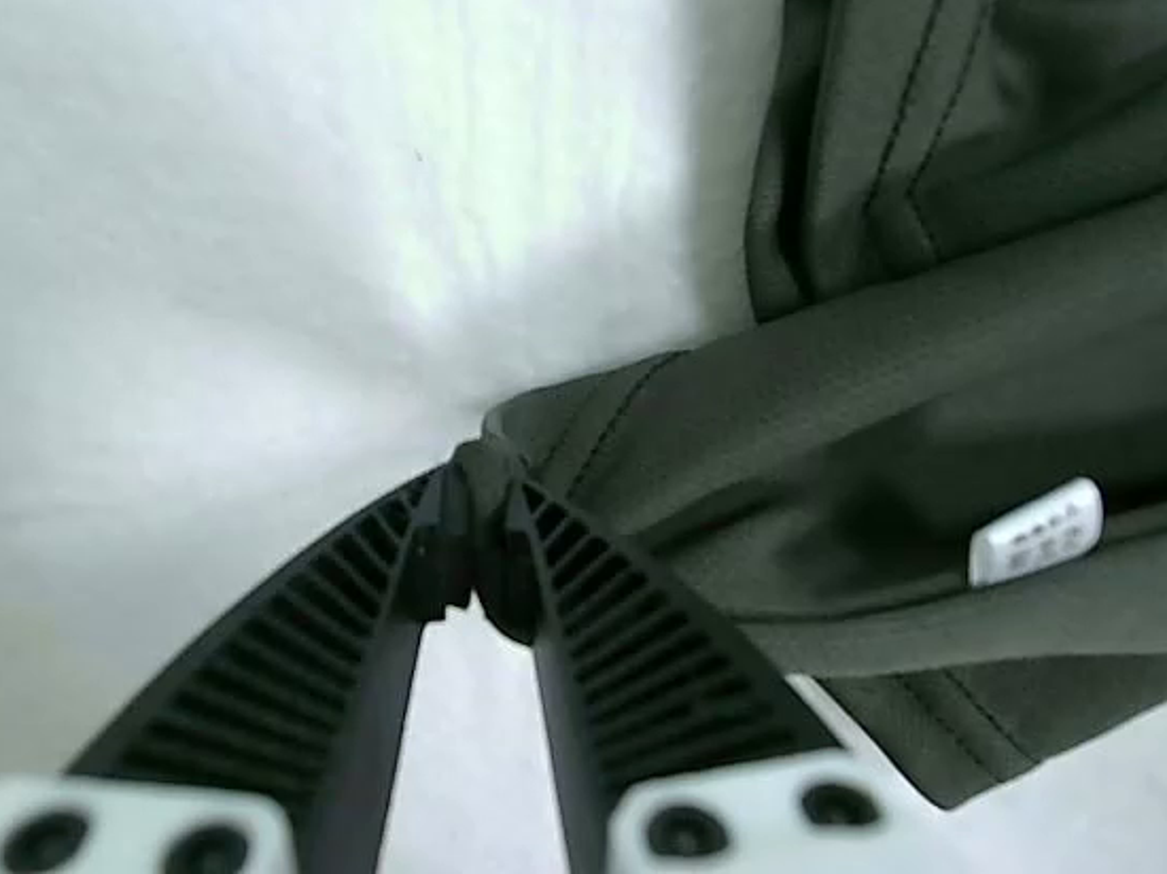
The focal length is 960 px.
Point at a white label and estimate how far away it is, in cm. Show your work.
Pixel: (1032, 537)
Endpoints: (1018, 507), (1049, 568)
Size in the image = √((1049 − 1018)² + (568 − 507)²) = 68 px
Physical size ≈ 1.0 cm
Depth = focal length × physical size / size in the image = 960 × 1.0 / 68 = 14.1 cm
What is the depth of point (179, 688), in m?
0.086
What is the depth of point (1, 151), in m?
0.139
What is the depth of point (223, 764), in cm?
8.0
